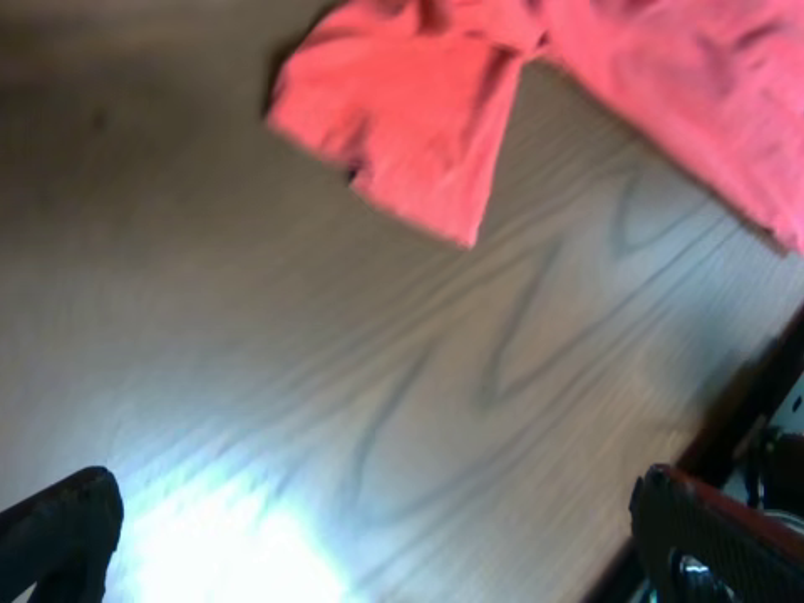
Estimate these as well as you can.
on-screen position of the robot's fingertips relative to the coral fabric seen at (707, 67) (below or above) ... below
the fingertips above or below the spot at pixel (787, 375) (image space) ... below
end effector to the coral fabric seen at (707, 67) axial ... 0.359 meters
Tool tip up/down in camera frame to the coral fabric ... up
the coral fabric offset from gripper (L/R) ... right: 0.240 meters
